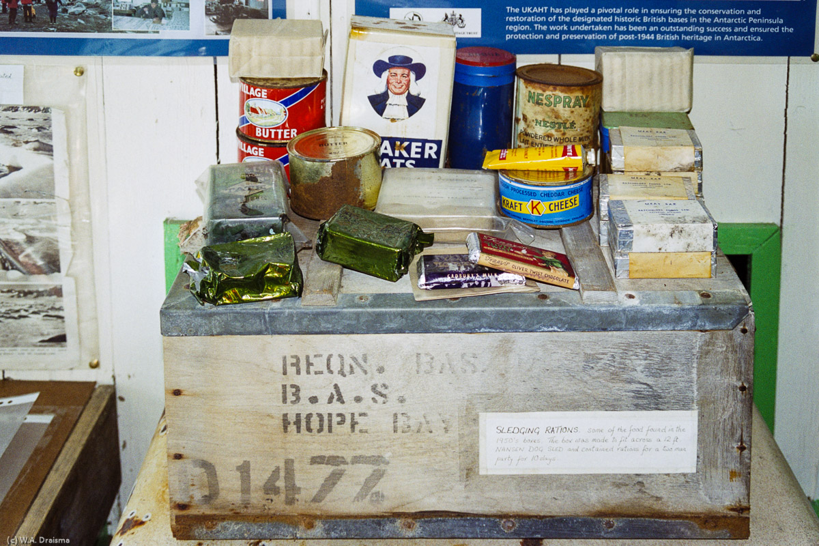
Do you think the blue tin with red lid at 480,105 or the wooden crate is bigger in real life? -> the wooden crate
what length is the green foil wrapped block at 246,271 -> about 103 millimetres
Verify: width of the blue tin with red lid at 480,105 > 30 millimetres? Answer yes or no. -> yes
What's your best estimate of how long the handwritten label card at 588,442 is? -> about 209 millimetres
The handwritten label card at 588,442 and the quaker oats box: which is further from the camera? -> the quaker oats box
